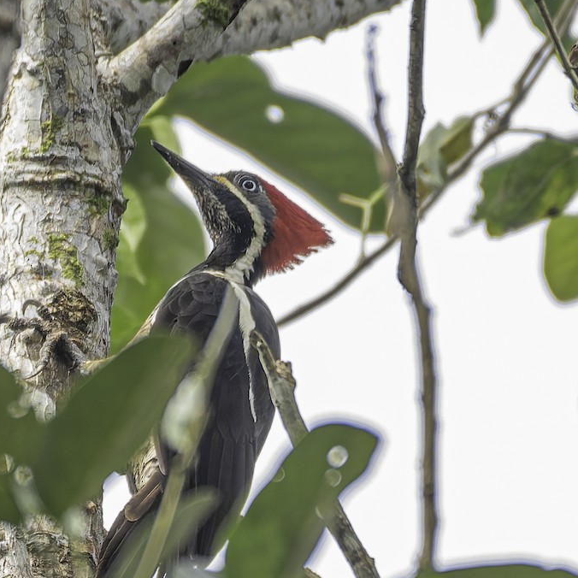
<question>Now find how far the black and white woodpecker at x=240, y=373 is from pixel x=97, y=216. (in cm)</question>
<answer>22.0</answer>
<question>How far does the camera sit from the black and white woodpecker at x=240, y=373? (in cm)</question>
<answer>100.8</answer>
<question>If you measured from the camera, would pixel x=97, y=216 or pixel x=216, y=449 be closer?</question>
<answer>pixel x=97, y=216</answer>
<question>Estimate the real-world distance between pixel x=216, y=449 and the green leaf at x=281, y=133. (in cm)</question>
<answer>23.6</answer>
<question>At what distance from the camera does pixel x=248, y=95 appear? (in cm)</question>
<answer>107.6</answer>
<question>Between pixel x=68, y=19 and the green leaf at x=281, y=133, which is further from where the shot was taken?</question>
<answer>green leaf at x=281, y=133</answer>
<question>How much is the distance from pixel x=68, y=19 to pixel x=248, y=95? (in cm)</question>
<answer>25.7</answer>
